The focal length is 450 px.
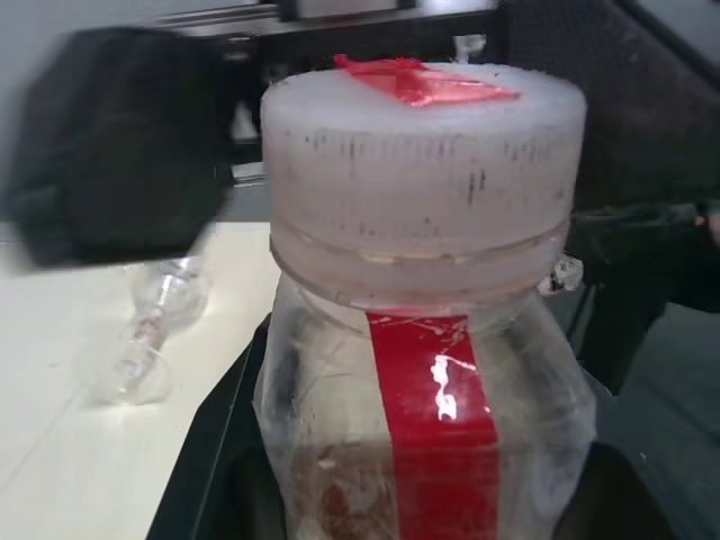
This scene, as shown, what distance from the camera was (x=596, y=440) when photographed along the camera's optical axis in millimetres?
60

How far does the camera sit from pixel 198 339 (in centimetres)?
40.7

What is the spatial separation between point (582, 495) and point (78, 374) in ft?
1.401

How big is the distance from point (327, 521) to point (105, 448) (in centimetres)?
33.1

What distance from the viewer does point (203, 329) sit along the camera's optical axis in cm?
41.8

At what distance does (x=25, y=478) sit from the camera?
0.302 meters

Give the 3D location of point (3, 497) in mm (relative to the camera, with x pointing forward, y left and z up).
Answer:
(291, 239, -151)

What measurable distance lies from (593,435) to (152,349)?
0.406 meters

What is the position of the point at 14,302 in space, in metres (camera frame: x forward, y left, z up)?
(0.476, 0.380, -0.033)

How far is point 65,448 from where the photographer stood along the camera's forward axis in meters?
0.321

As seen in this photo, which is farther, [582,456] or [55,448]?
[55,448]

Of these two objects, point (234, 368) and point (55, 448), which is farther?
point (55, 448)

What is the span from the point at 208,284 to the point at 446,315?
45.9 cm

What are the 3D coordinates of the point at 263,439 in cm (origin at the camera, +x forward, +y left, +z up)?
(6.2, 1.4, -2.4)

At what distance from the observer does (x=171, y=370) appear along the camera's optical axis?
377 millimetres

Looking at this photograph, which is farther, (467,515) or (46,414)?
(46,414)

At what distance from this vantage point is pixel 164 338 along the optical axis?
0.409m

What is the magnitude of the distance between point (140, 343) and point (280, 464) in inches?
15.61

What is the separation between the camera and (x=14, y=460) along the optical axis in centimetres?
31.5

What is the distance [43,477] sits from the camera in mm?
302

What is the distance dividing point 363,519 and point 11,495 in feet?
1.149
